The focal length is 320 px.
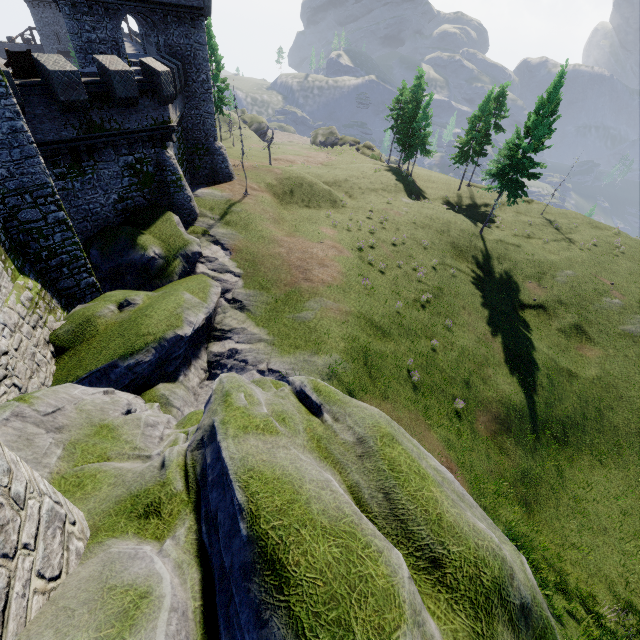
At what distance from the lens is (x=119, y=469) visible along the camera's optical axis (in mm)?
6145

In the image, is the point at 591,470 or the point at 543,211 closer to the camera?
the point at 591,470

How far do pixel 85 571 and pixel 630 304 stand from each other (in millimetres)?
41728

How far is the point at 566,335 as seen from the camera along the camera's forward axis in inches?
1104

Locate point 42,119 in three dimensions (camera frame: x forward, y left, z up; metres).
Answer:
(16.70, 14.48, 10.47)

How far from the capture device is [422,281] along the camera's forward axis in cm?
2761

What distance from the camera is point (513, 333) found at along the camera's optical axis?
26.0 meters

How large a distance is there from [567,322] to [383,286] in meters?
18.0

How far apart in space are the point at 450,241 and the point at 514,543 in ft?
90.9

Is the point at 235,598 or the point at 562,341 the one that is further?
the point at 562,341

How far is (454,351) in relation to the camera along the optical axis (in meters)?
22.3

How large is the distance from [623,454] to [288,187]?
3583 cm

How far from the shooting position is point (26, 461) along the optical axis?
554 centimetres

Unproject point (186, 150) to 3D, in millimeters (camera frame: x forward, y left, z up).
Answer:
(30875, 12881, 16354)

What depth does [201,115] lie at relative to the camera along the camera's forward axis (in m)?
30.0

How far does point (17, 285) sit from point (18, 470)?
14044mm

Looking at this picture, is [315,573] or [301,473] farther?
[301,473]

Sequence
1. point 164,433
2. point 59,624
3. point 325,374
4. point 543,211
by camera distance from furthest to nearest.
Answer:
point 543,211 > point 325,374 > point 164,433 > point 59,624

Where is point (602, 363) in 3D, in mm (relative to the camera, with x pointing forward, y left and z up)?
(25859, -22829, -3515)

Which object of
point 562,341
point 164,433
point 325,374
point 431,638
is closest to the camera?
point 431,638

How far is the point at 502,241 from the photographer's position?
36281 mm

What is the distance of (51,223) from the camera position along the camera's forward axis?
15.0m

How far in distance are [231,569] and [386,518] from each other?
1.74m
